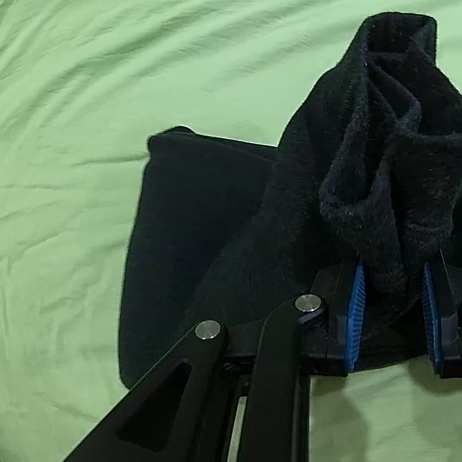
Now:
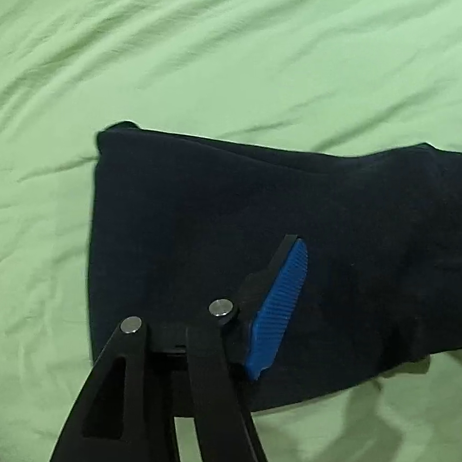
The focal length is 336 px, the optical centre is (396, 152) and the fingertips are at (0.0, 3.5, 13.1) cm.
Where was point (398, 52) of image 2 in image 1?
out of view
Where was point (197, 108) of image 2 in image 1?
[261, 116]
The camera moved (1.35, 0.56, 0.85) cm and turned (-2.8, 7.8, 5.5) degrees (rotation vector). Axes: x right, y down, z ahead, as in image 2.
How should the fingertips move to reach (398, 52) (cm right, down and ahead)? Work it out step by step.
Same point in image 1: out of view, so can't triangulate
Estimated depth ~ 34.1 cm
Right of the camera ~ 0.2 cm
Down from the camera ~ -10.6 cm
Offset = (right, down, depth) - fingertips = (0.2, -10.6, 34.1) - (0.0, 3.5, 13.1) = (0.2, -14.1, 21.0) cm
Is that point where the fingertips would close? no
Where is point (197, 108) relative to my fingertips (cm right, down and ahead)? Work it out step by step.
Same point in image 1: (261, 116)
Lens distortion: too large to triangulate
Estimated depth ~ 23.0 cm
Right of the camera ~ -15.7 cm
Down from the camera ~ -3.5 cm
Offset = (right, down, depth) - fingertips = (-15.7, -3.5, 23.0) - (0.0, 3.5, 13.1) = (-15.7, -7.0, 9.9) cm
Is that point where the fingertips would close? no
